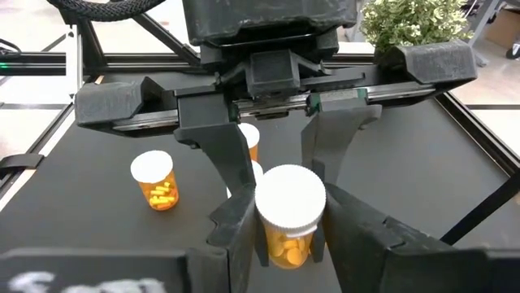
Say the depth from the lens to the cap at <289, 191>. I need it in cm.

9.5

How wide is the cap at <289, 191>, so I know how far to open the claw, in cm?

2.5

